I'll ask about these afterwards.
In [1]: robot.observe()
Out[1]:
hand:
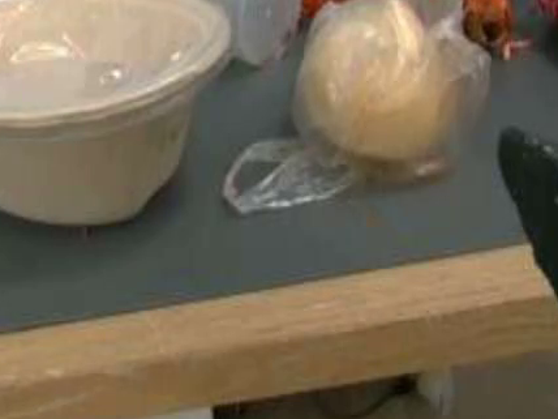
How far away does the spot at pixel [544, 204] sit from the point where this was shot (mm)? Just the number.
113
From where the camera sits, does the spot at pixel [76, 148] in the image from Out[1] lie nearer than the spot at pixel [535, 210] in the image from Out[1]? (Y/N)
N
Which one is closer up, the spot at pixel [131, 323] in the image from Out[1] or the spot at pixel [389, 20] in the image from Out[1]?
spot at pixel [131, 323] in the image from Out[1]
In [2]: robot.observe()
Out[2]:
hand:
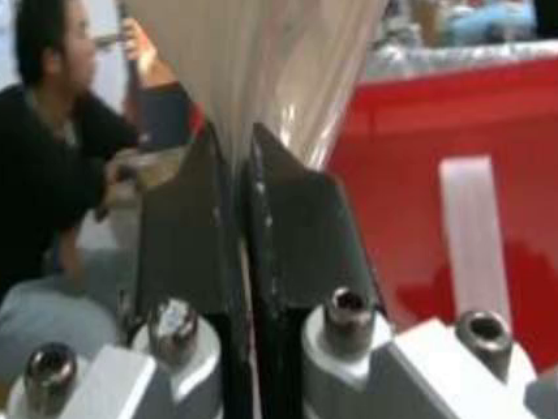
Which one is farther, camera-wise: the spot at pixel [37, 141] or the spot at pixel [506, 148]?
spot at pixel [37, 141]
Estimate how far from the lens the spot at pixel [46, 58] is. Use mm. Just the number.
1606
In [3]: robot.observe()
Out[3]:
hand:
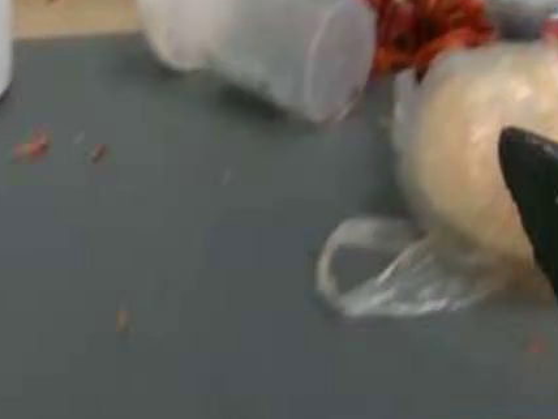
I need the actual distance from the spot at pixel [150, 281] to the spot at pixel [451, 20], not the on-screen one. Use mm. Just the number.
283
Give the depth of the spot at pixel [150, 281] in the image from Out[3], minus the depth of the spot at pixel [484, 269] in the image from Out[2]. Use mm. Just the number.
-96
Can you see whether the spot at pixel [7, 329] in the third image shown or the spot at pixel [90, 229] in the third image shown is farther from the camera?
spot at pixel [90, 229] in the third image shown
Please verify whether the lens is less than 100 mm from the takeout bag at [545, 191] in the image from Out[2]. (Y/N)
N
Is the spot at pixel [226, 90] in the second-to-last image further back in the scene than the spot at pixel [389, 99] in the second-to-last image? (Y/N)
N
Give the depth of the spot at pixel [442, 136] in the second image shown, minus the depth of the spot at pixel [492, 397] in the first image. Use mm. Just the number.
-1068
